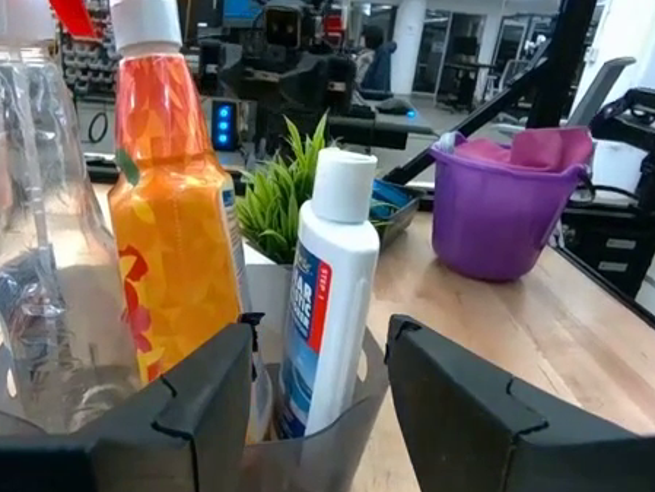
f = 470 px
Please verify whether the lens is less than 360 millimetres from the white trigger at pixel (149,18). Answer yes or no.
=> yes
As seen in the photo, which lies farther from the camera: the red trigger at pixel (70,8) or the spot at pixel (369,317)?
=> the spot at pixel (369,317)
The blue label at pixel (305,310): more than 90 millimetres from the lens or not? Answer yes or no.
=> yes
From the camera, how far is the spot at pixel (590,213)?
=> 785 millimetres
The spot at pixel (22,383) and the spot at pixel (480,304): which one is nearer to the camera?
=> the spot at pixel (22,383)
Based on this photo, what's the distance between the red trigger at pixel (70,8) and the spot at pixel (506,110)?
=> 670 millimetres
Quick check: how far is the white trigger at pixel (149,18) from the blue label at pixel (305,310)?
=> 158 millimetres
